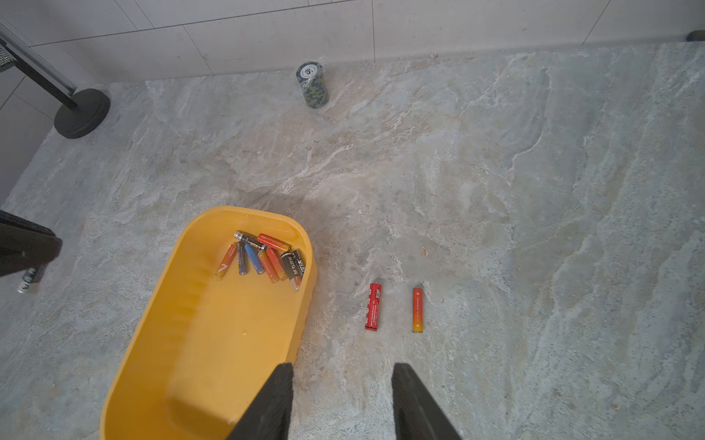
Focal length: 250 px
Prompt: how far should the hand go to the side and up or down to be in front of the small can-like cylinder
1: left by 4.7 cm and down by 10.8 cm
2: left by 4.7 cm and up by 10.8 cm
3: right by 4.7 cm and down by 10.8 cm
4: right by 4.7 cm and up by 10.8 cm
Response: 2

Prompt: lateral offset of the box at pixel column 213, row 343 from the end effector's fingertips.
1: left by 16.0 cm
2: right by 16.0 cm
Response: 1

Prompt: Which way is the red battery from the fingertips, left or right, and how far?
1: right by 3.4 cm
2: left by 3.4 cm
Response: 1

Prompt: How much reach is still needed along the approach axis to get level with the box?
1: 9.7 cm
2: 15.4 cm
Response: 2

